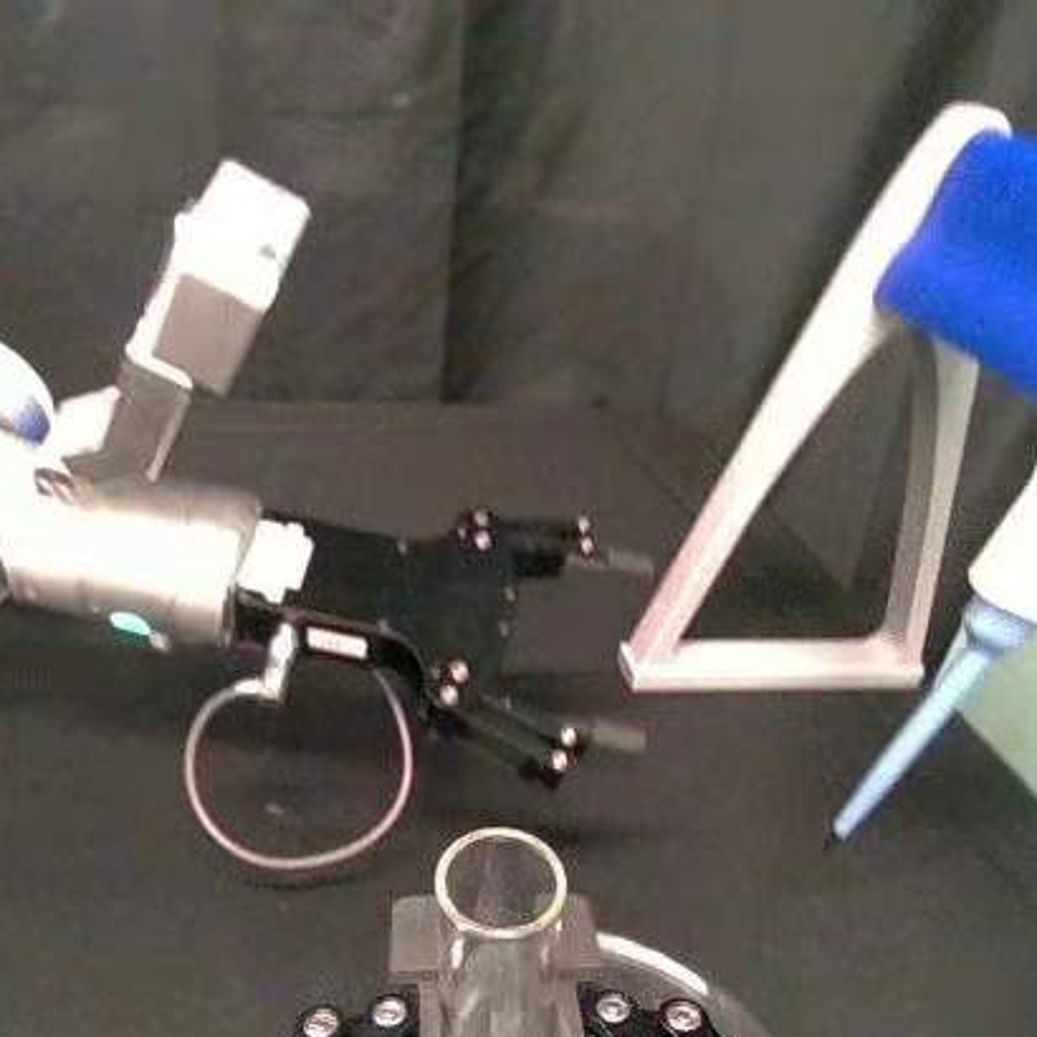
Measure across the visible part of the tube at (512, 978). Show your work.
Physical size ≈ 1.6 cm
Edges: (441, 978), (555, 978)
Size in pixels = 555 - 441 = 114 px
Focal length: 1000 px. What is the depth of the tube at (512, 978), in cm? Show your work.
Depth = focal length × physical size / size in pixels = 1000 × 1.6 / 114 = 14.0 cm
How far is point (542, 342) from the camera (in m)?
0.789
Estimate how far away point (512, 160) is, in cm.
70.2
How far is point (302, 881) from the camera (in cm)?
38.9
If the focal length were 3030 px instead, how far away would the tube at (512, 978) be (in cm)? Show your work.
Depth = focal length × physical size / size in pixels = 3030 × 1.6 / 114 = 42.5 cm
